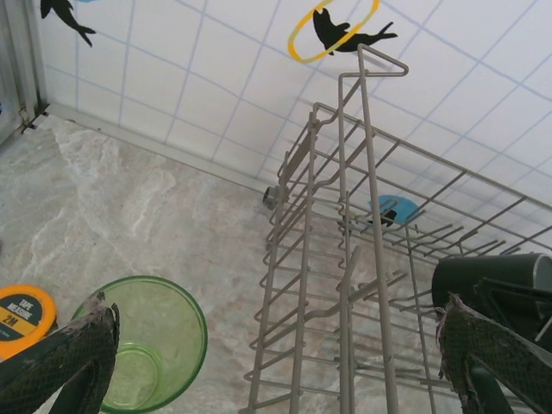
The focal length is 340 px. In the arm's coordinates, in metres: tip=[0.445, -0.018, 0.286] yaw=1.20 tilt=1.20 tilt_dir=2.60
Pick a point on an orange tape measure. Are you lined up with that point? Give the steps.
Orange tape measure: at (21, 315)
Spot straight below the gripper: below the image
Offset right in the image ≈ -0.130 m
Offset up in the image ≈ 0.076 m
Image right, in the arm's axes = (cos(yaw), sin(yaw)) = (cos(1.20), sin(1.20)) = (0.362, 0.932)
Image up, in the arm's axes = (-sin(yaw), cos(yaw)) = (-0.932, 0.362)
Move = offset right * image right + offset up * image up = -0.130 * (0.362, 0.932) + 0.076 * (-0.932, 0.362) = (-0.118, -0.094) m
New position = tip + move = (0.445, -0.018) + (-0.118, -0.094) = (0.327, -0.112) m
Length of the move = sqrt((-0.118)^2 + (-0.094)^2) = 0.151 m
Lined up (within 0.02 m)? 0.151 >= 0.02, so no
